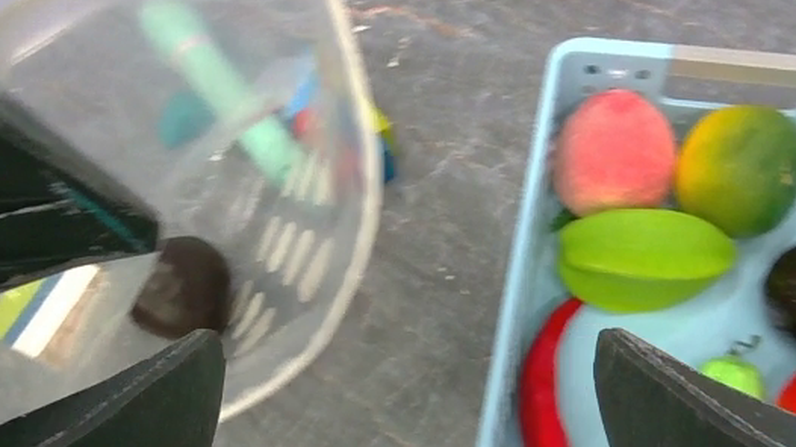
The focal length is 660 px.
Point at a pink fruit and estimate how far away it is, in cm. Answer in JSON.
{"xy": [616, 144], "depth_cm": 35.7}
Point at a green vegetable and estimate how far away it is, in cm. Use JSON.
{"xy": [642, 258], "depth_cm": 34.5}
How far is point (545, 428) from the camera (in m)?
0.330
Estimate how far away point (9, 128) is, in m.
0.169
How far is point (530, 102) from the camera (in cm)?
46.1
